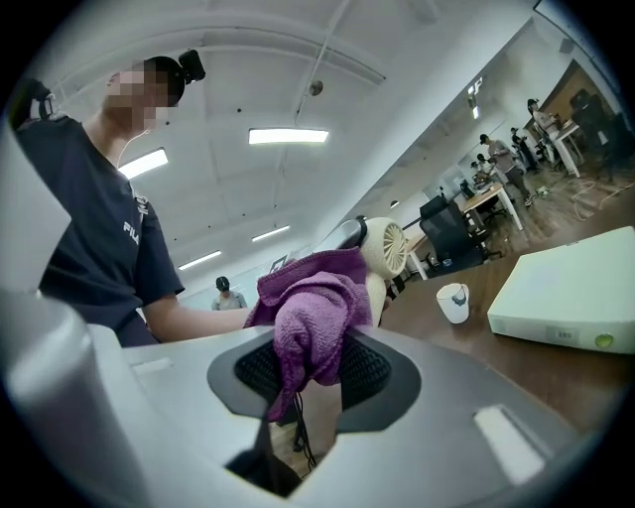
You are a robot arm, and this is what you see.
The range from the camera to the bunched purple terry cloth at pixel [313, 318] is 0.08 m.
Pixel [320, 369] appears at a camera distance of 0.08 m.
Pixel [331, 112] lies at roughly 2.38 m from the camera.
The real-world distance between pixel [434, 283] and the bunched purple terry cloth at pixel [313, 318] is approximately 0.79 m.
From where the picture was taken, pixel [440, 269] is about 1.37 m away.
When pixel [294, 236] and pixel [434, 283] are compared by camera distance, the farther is pixel [294, 236].
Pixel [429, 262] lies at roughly 1.45 m from the camera.
